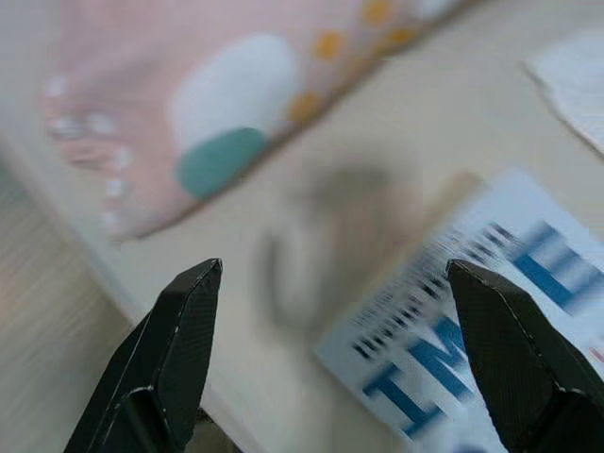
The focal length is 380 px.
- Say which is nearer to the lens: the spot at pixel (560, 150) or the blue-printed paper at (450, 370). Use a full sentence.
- Comparing how far the spot at pixel (560, 150) and the blue-printed paper at (450, 370) are from the camera, the nearer is the blue-printed paper at (450, 370).
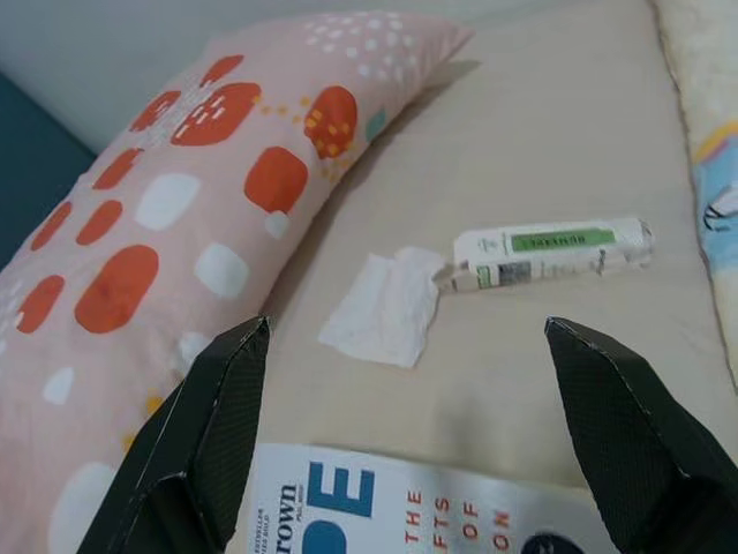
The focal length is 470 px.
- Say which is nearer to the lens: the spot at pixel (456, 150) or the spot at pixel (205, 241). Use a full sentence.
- Comparing how far the spot at pixel (456, 150) and the spot at pixel (205, 241) are from the camera, the nearer is the spot at pixel (205, 241).
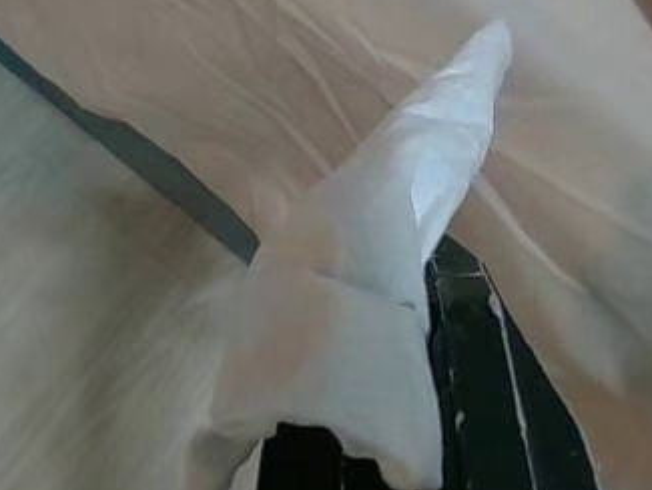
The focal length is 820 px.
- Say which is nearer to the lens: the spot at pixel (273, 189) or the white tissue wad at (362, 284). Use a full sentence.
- Comparing how far the spot at pixel (273, 189) and the white tissue wad at (362, 284) are from the camera, the nearer is the white tissue wad at (362, 284).
